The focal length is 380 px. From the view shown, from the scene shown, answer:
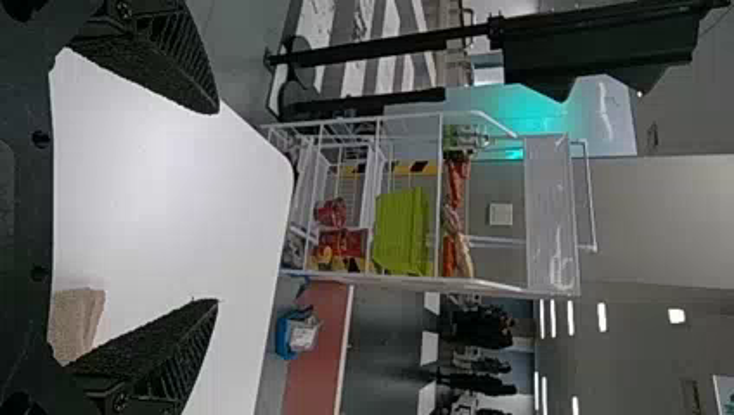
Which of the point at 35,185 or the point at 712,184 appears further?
the point at 712,184

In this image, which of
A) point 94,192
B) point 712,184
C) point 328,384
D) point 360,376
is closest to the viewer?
point 94,192

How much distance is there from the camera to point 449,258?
56.45 inches

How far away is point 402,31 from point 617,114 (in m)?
3.41

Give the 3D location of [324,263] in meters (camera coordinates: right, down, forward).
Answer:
(-0.189, 0.256, 1.665)

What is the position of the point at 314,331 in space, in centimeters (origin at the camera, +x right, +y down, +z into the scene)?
(-30.5, 72.1, 215.3)

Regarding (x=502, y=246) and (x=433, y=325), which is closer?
(x=502, y=246)

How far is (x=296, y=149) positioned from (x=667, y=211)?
1920 mm

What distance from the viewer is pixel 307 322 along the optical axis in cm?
213.6

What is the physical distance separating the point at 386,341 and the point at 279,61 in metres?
3.27

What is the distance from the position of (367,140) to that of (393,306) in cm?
292.5

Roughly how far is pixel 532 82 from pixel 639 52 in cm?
41.5

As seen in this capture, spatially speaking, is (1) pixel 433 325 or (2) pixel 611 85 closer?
(2) pixel 611 85

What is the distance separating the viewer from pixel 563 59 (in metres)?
1.62

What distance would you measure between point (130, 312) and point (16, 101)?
0.32 metres

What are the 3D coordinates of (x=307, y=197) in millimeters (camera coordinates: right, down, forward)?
(-332, -44, 2079)

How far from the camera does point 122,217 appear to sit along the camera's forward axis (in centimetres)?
33.9

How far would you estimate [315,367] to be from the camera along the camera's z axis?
2.62 meters

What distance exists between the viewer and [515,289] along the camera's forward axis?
59.26 inches

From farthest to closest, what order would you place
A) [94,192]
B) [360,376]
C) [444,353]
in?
1. [444,353]
2. [360,376]
3. [94,192]

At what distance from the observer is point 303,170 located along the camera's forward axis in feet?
6.77

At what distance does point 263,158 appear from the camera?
21.72 inches

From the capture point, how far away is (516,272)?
2002 millimetres
